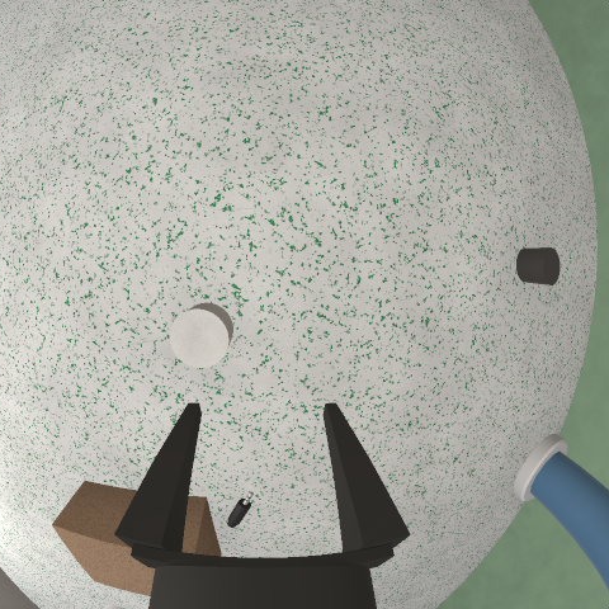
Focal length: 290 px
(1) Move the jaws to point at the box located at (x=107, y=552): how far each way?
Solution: Lining the jaws up with the box located at (x=107, y=552) requires a translation of 10.9 centimeters left and 9.1 centimeters down.
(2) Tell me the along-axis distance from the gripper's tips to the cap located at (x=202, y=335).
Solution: In the gripper's forward direction, the gap from the tips to the cap located at (x=202, y=335) measures 1.1 centimeters.
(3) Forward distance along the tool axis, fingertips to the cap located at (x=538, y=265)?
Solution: The approach-axis offset between the TCP and the cap located at (x=538, y=265) is 2.7 centimeters.
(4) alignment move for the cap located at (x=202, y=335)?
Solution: The gripper is lined up with the cap located at (x=202, y=335) once it moves 3.0 centimeters left and 4.2 centimeters up.
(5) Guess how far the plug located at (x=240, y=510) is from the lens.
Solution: Seen from the camera, the plug located at (x=240, y=510) lies at a depth of 17.3 centimeters.
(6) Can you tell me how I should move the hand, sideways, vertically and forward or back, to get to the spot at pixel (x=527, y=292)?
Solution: The displacement from the fingertips to the spot at pixel (x=527, y=292) in the end-effector frame is 21.8 centimeters right, 5.3 centimeters up and 4.3 centimeters forward.
